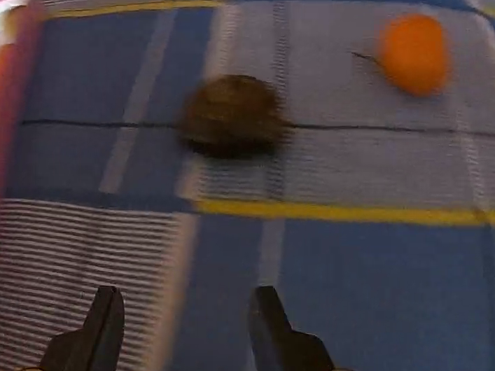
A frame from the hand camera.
From the camera's view, to reach the blue checked cloth located at (405, 290), which way must the dark fruit located at (230, 116) travel horizontally? -> Right
is the dark fruit located at (230, 116) too wide for a gripper opening of 0.1 m? -> No
On the screen, to get to the dark fruit located at (230, 116), which vertical direction does the blue checked cloth located at (405, 290) need to take? -> Up
